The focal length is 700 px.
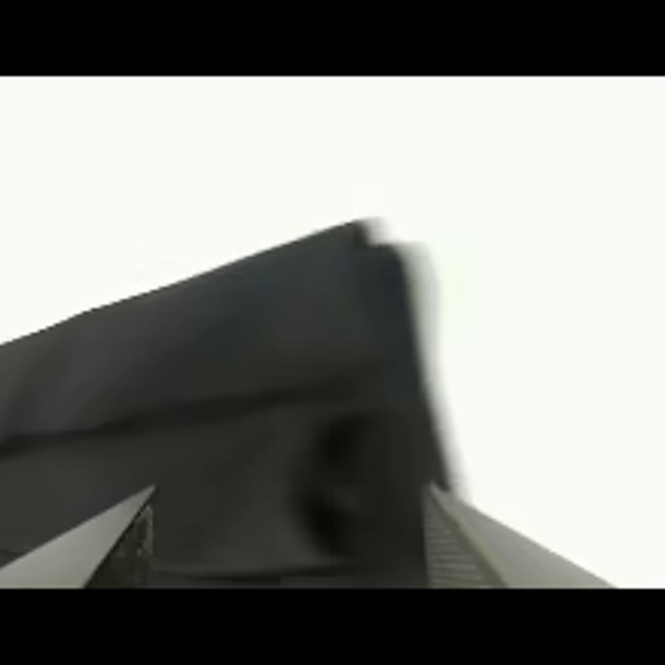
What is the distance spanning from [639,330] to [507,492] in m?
0.07

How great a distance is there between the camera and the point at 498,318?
0.21 m

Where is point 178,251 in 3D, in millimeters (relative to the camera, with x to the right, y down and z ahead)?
(-61, -32, 274)

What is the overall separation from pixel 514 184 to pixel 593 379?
61 millimetres

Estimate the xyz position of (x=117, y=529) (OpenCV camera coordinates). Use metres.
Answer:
(-0.049, 0.045, 0.155)

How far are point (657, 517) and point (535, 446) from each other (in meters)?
0.04

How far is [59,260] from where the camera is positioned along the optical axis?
31.2cm

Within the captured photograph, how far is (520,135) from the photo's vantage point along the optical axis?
0.20 m

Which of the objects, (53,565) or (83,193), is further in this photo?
(83,193)

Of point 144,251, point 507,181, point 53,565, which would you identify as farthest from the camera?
point 144,251

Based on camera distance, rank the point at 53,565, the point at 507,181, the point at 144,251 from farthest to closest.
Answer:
the point at 144,251
the point at 507,181
the point at 53,565

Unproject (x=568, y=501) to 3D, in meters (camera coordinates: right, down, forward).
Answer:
(0.073, 0.053, 0.220)

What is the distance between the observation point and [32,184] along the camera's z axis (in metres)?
0.31

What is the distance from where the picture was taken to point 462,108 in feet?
0.68

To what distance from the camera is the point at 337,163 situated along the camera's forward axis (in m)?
0.23

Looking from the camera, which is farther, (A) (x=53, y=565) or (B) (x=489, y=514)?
(B) (x=489, y=514)

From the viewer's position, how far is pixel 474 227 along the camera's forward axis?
0.21 m

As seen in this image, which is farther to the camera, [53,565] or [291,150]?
[291,150]

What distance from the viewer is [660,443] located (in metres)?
0.20

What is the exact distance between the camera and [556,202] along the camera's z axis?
0.20 meters

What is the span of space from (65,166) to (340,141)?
0.13 metres

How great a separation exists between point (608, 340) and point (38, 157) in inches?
9.54
